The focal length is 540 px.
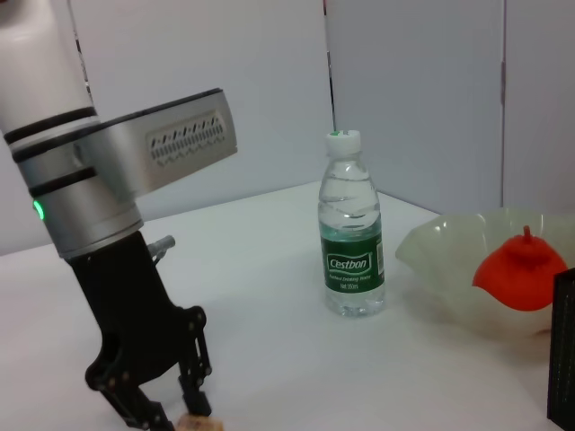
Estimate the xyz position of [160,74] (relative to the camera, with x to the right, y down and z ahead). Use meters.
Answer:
(-0.206, -0.222, 0.848)

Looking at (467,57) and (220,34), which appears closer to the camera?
(467,57)

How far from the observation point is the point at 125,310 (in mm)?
343

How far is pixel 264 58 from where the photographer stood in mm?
907

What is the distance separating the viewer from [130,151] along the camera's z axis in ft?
1.035

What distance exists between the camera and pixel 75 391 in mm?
470

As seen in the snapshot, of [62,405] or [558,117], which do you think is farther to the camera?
[558,117]

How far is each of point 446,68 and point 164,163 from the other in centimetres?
47.8

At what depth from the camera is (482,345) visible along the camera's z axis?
1.541ft

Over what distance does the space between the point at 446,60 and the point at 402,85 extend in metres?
0.101

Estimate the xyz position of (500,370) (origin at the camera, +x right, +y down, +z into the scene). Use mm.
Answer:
(165, 122, 436)

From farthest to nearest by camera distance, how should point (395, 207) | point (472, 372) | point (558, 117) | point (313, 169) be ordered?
point (313, 169), point (395, 207), point (558, 117), point (472, 372)

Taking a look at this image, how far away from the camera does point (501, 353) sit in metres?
0.457

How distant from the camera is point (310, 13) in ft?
3.011

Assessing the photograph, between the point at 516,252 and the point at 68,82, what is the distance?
0.381 meters

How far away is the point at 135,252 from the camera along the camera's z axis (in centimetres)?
34.7

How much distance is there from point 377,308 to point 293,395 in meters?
0.144

